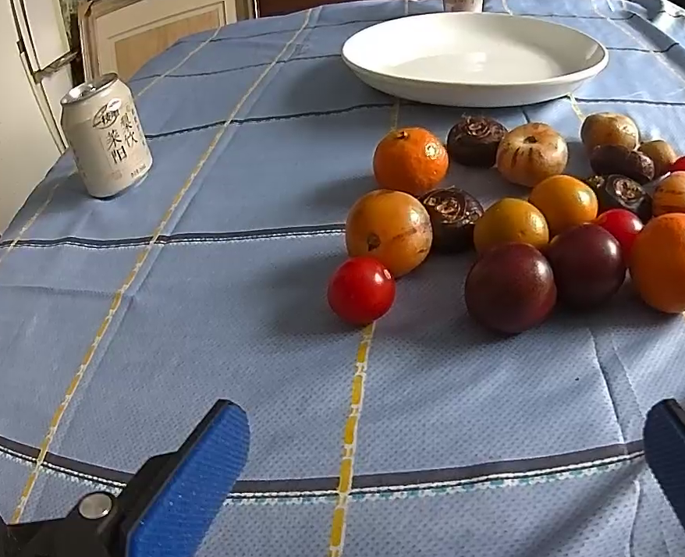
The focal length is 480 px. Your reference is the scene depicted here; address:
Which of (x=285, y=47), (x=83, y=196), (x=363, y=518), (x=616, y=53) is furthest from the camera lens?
(x=285, y=47)

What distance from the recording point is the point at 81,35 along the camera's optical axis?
1326 millimetres

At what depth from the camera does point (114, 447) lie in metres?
0.196

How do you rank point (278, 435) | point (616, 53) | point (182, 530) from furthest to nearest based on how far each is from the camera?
point (616, 53) → point (278, 435) → point (182, 530)

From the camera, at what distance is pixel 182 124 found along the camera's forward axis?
0.447 m

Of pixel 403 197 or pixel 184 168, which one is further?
pixel 184 168

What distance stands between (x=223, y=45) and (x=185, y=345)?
0.573 metres

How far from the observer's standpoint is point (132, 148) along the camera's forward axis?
36.0 centimetres

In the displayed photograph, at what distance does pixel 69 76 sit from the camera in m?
1.392

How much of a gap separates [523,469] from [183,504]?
0.372ft

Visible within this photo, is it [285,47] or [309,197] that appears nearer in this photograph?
[309,197]

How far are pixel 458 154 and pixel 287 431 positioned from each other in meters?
0.215

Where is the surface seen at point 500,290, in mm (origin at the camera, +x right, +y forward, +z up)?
(64, 189, -5)

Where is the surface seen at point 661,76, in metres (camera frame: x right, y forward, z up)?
(0.335, 0.403, 0.225)

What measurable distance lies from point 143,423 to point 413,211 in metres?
0.164

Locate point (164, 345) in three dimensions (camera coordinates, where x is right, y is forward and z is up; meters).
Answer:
(-0.095, 0.238, -0.034)

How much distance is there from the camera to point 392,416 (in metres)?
0.179

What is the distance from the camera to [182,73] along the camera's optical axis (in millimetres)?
572

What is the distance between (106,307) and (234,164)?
0.512ft

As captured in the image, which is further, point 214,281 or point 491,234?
point 214,281

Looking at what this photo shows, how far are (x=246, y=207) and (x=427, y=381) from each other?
186 mm

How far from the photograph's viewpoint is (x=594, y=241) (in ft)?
0.633

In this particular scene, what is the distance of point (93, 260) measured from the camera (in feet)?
1.016
